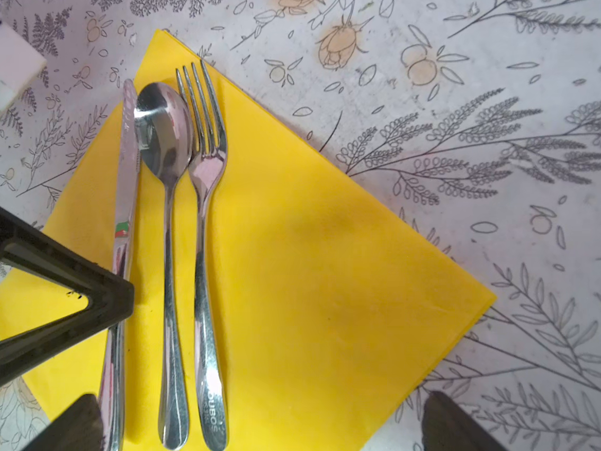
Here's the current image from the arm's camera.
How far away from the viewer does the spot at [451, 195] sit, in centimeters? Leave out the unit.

14.0

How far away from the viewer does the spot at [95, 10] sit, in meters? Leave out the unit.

0.216

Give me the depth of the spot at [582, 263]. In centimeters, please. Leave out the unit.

12.6

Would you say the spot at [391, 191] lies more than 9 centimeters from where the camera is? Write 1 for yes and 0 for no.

1

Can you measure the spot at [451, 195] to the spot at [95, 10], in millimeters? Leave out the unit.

239

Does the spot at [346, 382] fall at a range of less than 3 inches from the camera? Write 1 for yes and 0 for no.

0

